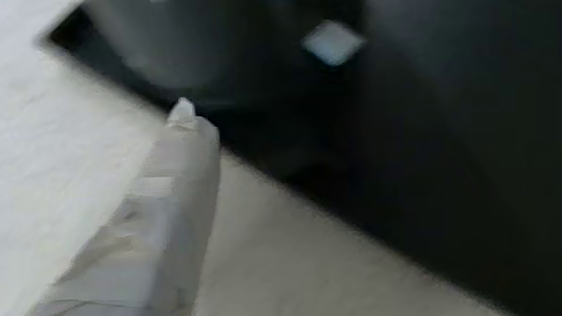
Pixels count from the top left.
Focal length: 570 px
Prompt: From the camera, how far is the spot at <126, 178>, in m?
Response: 0.308 m, roughly.

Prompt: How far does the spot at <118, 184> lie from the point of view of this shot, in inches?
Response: Close to 12.1 in.

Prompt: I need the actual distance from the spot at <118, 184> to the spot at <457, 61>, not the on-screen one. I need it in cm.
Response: Straight line: 18.9 cm.

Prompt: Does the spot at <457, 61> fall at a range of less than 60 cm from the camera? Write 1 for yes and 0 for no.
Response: 1

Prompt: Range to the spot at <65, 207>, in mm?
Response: It's about 306 mm away.

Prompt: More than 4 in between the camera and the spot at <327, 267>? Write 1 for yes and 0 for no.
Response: 1

